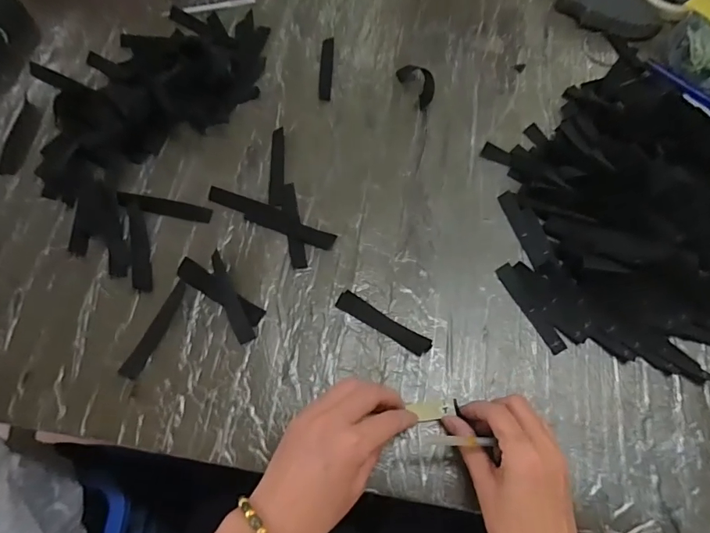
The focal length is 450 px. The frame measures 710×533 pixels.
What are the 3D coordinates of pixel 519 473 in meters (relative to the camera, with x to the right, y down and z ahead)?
(0.109, 0.138, 0.296)

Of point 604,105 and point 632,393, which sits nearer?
point 632,393

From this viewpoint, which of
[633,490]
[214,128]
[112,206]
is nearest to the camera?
[633,490]

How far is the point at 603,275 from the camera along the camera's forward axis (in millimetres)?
411

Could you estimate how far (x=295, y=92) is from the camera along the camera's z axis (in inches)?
19.71

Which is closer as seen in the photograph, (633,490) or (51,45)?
(633,490)

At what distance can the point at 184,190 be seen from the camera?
44.8 cm

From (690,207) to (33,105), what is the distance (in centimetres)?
67.0

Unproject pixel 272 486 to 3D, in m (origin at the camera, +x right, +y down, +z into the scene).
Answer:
(-0.056, 0.151, 0.307)

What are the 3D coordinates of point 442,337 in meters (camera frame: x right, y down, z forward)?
(0.079, 0.064, 0.403)

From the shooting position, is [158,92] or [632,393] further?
[158,92]

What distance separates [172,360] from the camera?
382 mm

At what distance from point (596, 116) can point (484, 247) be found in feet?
0.653

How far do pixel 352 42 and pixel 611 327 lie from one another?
1.377ft

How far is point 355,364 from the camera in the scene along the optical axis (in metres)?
0.390

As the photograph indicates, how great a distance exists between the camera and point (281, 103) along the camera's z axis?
494mm

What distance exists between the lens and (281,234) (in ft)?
1.424

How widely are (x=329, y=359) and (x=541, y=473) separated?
18.3 cm

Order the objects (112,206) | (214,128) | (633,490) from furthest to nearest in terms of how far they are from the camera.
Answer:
(214,128) → (112,206) → (633,490)

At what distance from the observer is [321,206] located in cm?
44.8

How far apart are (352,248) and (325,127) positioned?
0.147m

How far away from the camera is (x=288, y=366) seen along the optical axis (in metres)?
0.386

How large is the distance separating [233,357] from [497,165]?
0.329 meters
